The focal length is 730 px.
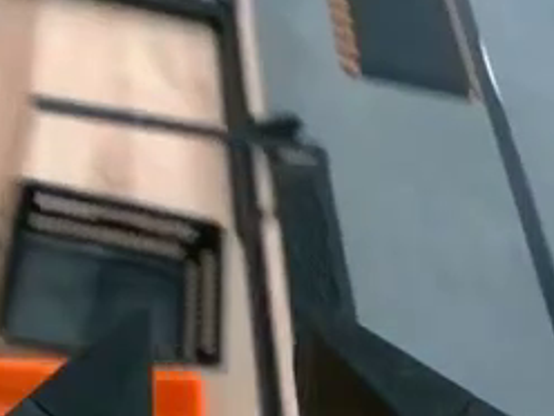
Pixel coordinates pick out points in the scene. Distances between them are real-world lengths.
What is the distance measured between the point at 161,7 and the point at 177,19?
0.022 meters

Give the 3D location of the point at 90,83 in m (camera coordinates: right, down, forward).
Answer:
(-0.178, -0.118, 0.665)

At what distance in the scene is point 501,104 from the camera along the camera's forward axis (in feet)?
8.098

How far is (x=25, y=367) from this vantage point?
1.335ft

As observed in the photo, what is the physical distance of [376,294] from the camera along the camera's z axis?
1.842 meters

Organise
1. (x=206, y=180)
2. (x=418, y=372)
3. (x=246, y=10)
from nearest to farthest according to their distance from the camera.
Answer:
(x=418, y=372) → (x=206, y=180) → (x=246, y=10)

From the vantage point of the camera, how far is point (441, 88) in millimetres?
2363

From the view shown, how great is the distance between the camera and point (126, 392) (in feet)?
0.241

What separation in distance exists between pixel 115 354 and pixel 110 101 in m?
0.612

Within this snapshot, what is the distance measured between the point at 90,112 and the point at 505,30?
232.5 centimetres

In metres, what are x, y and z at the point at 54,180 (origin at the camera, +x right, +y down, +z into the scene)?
(-0.193, -0.024, 0.602)

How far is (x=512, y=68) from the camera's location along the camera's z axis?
8.556ft

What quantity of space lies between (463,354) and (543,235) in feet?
1.834

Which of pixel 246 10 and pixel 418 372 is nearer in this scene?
pixel 418 372

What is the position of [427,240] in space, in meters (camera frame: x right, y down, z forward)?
(0.392, 0.087, 2.016)

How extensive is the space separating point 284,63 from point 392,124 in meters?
0.362

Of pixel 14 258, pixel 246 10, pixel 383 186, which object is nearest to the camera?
pixel 14 258

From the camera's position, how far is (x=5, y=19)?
654mm

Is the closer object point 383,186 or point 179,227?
point 179,227

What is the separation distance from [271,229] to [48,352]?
257mm

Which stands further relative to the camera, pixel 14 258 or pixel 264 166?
pixel 264 166

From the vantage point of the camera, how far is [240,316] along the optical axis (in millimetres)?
579

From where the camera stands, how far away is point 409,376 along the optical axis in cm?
8.2
